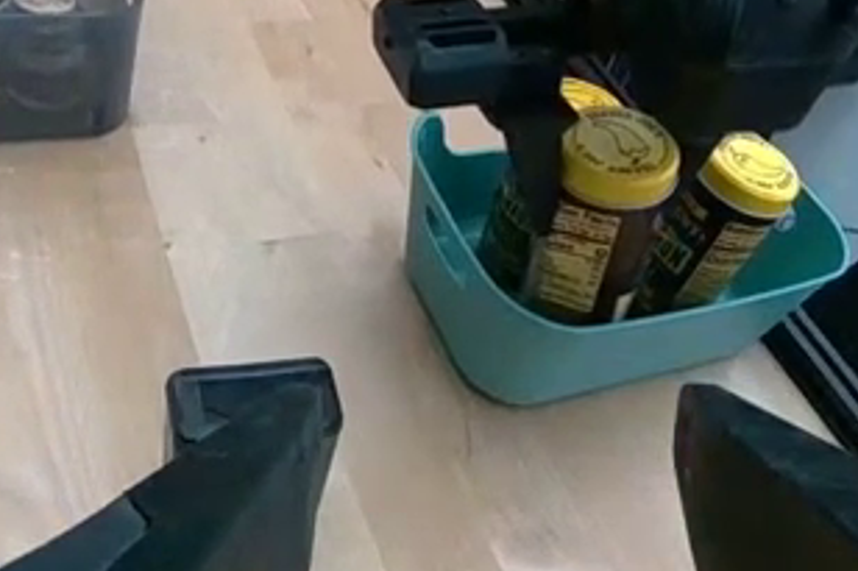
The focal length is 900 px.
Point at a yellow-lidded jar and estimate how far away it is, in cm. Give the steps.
Pixel: (619, 149)
Edges: (557, 204), (656, 232)
Apparent size = √((656 − 557)² + (232 − 204)²) = 103 px
Physical size ≈ 4.3 cm
Depth = focal length × physical size ÷ apparent size = 900 × 4.3 ÷ 103 = 37.6 cm
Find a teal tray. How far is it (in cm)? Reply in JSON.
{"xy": [527, 357], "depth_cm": 39.1}
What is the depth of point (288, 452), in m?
0.084
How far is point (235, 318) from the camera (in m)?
0.430
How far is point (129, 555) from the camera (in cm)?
6.4
